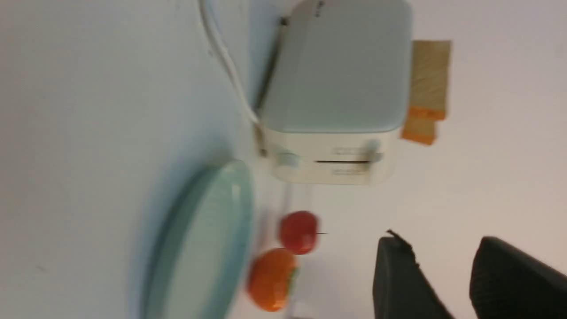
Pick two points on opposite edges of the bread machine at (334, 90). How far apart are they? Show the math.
True size ≈ 15.2 cm
Endpoints: (267, 88), (409, 93)
Size in pixels = √((409 - 267)² + (93 - 88)²) = 142 px
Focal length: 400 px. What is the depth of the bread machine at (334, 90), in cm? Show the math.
Distance = focal length × true size / size in pixels = 400 × 15.2 / 142 = 42.8 cm
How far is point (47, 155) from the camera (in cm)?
15.7
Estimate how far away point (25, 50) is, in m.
0.14
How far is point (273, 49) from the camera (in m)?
0.48
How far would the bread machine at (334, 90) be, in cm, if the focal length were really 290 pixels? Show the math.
Distance = focal length × true size / size in pixels = 290 × 15.2 / 142 = 31.0 cm
